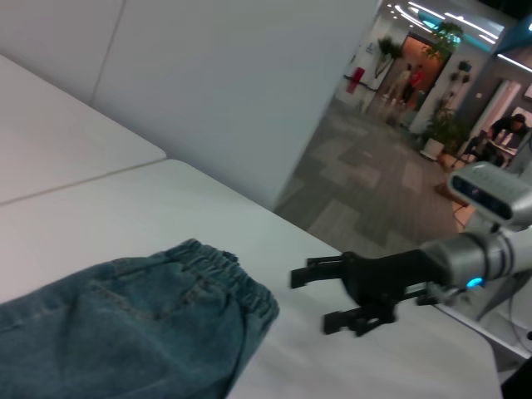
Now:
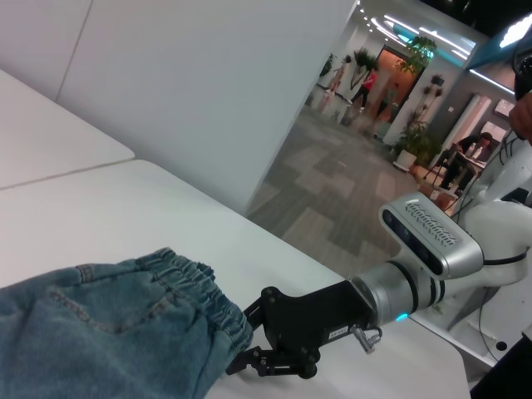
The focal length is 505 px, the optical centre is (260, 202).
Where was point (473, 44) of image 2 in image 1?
[501, 28]
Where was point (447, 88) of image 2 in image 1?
[475, 74]
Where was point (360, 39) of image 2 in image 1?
[384, 26]
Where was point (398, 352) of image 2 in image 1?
[426, 343]
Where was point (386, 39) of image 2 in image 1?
[411, 26]
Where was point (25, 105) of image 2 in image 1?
[61, 110]
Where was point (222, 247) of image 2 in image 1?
[252, 243]
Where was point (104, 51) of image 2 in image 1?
[134, 55]
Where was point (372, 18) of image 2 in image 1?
[396, 5]
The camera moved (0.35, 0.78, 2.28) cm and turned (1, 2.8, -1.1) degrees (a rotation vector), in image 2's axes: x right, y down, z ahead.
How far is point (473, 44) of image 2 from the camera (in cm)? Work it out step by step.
Same point in image 1: (501, 28)
Lens distortion: small
Without the rotation = (501, 28) rotated by (-1, -2.8, 1.1) degrees = (473, 46)
Parallax in y = 46 - 44 = 2 px, too small to triangulate
Estimated depth: about 524.9 cm
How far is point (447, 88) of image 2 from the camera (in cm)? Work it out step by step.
Same point in image 1: (475, 74)
Lens distortion: small
Without the rotation = (475, 74) rotated by (-1, -2.8, 1.1) degrees = (448, 90)
Parallax in y = 90 - 88 = 2 px, too small to triangulate
Estimated depth: about 532.3 cm
